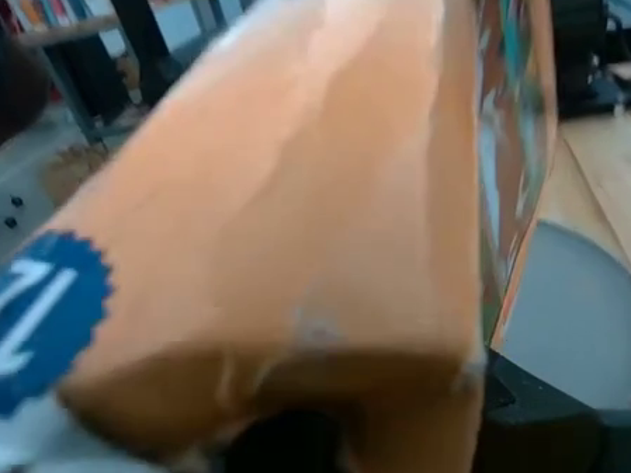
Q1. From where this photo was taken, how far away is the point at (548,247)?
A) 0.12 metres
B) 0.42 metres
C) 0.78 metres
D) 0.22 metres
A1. B

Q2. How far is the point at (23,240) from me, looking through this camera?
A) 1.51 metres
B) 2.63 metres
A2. B

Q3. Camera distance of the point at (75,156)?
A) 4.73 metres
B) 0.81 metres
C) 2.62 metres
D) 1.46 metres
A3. C

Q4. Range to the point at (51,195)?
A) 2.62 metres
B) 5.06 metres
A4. A

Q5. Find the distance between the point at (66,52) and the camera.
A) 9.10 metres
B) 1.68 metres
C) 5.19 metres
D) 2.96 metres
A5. D

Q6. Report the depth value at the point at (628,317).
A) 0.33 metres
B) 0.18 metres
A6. A

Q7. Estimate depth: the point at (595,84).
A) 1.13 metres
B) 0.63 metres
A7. B

